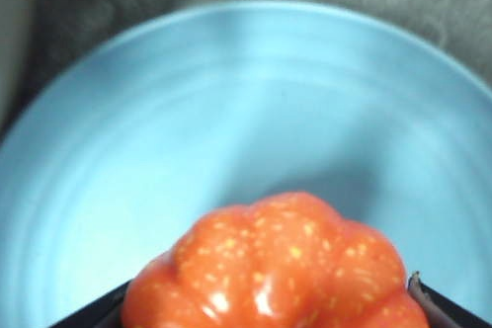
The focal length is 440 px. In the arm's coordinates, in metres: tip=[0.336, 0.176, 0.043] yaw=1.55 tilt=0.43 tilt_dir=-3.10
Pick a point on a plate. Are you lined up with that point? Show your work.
Plate: at (238, 102)
Spot straight below the gripper: (273, 291)
Offset right in the image ≈ -0.014 m
Offset up in the image ≈ 0.066 m
Image right, in the arm's axes = (cos(yaw), sin(yaw)) = (cos(1.55), sin(1.55)) = (0.021, 1.000)
Image up, in the arm's axes = (-sin(yaw), cos(yaw)) = (-1.000, 0.021)
Move = offset right × image right + offset up × image up = -0.014 × (0.021, 1.000) + 0.066 × (-1.000, 0.021) = (-0.066, -0.013) m
New position = tip + move = (0.336, 0.176) + (-0.066, -0.013) = (0.270, 0.163) m
Distance to move = √((-0.066)² + (-0.013)²) = 0.067 m
Lined up (within 0.02 m)? 0.067 ≥ 0.02, so no
